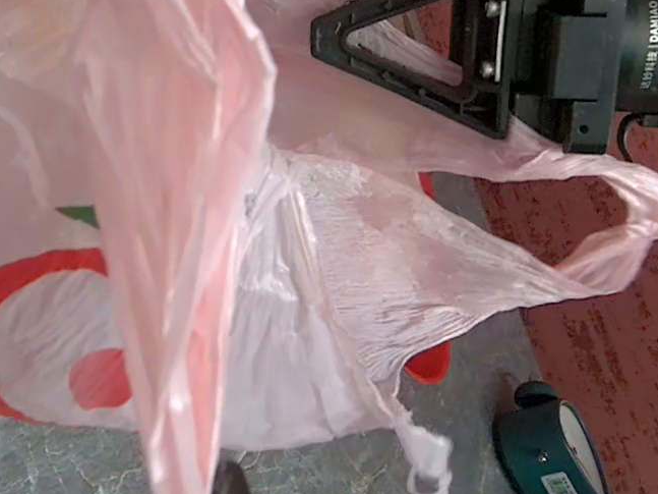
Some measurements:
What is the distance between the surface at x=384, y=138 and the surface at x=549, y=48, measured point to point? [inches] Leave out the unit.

2.4

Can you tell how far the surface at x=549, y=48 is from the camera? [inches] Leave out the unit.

9.5

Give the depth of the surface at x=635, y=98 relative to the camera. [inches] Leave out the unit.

10.5

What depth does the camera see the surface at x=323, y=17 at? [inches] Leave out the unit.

9.9

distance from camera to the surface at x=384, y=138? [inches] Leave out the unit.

10.1

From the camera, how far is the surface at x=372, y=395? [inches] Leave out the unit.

8.7

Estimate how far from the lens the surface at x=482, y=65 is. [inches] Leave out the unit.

10.1

